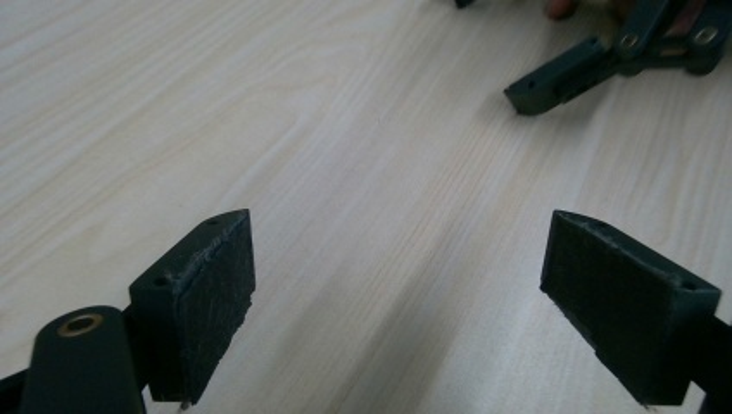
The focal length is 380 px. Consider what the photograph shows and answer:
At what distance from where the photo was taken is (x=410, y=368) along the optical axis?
126 millimetres

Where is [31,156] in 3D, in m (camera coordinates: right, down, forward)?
(-0.135, -0.020, 0.151)

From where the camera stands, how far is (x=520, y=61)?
0.658 feet

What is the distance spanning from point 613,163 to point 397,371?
139 mm

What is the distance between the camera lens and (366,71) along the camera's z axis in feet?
0.615

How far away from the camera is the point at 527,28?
0.702 feet

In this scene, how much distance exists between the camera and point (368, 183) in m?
0.157

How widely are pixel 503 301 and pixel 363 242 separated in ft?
0.186

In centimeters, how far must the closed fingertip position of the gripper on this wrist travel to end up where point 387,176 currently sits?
5.1

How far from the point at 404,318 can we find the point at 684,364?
0.081 metres

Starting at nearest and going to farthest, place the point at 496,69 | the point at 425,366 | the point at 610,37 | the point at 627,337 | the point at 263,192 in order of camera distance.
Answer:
the point at 627,337 → the point at 425,366 → the point at 263,192 → the point at 496,69 → the point at 610,37

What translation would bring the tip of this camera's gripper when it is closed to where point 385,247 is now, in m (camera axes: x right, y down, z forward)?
(-0.002, 0.009, 0.032)

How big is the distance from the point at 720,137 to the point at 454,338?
177 millimetres

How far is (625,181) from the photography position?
0.555 feet

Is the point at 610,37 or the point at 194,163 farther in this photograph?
the point at 610,37

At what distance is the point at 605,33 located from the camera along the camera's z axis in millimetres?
218

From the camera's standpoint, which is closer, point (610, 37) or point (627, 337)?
point (627, 337)

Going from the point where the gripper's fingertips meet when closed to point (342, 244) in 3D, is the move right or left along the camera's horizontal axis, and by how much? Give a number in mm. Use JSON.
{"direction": "left", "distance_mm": 19}

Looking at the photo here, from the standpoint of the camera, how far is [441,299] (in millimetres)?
137

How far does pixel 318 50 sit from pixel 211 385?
0.517 feet

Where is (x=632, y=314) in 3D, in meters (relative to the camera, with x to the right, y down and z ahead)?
(0.050, 0.020, 0.069)

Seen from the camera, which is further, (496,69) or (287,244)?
(496,69)

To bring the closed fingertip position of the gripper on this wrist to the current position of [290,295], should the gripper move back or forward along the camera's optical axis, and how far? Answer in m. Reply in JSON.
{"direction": "forward", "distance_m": 0.021}

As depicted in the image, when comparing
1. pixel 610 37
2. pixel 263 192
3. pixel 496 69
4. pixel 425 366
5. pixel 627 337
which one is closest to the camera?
pixel 627 337

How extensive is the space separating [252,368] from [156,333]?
67 millimetres

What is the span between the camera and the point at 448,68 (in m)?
0.194

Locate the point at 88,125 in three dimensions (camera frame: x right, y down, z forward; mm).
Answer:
(-119, -35, 160)
